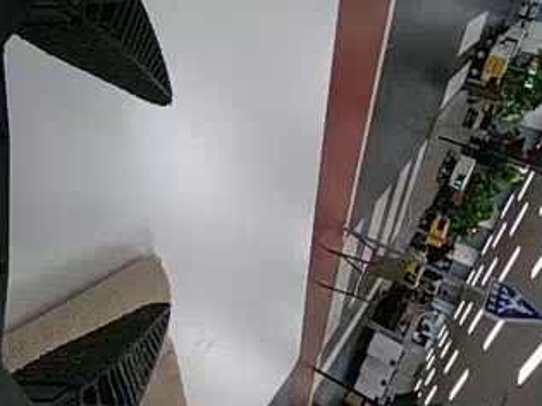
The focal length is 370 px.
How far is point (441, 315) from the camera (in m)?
9.25
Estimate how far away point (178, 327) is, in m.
0.45
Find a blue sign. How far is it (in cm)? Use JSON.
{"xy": [508, 308], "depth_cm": 317.2}
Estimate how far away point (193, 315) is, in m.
0.48
